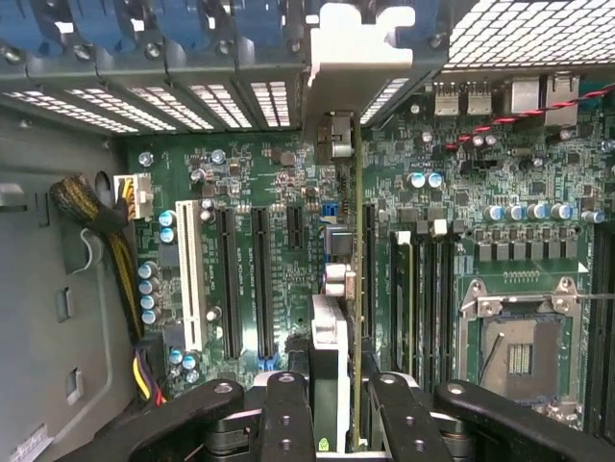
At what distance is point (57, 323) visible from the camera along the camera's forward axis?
0.530 ft

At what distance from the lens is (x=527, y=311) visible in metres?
0.230

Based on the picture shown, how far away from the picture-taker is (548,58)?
0.555 ft

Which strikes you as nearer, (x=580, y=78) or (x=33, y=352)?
(x=33, y=352)

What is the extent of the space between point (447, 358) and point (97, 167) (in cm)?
22.7

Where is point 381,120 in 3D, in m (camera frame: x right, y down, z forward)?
(0.040, -0.062, 0.204)

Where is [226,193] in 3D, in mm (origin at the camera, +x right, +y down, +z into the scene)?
(-47, -24, 220)

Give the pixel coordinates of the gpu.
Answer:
(357, 241)

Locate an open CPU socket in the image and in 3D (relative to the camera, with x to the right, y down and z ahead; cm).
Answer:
(519, 350), at (13.2, 7.2, 23.3)

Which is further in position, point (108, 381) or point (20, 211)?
point (108, 381)

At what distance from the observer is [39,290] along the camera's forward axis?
151mm

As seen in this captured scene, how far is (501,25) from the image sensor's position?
0.134 meters

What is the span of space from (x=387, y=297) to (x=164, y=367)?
0.141 meters

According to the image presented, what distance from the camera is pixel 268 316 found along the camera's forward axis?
22.6cm

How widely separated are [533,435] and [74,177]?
0.178 meters

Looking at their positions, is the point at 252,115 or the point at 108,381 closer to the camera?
the point at 252,115

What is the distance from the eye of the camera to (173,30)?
0.097 meters

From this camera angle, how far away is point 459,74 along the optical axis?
18.7 cm

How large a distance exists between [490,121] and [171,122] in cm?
17.4
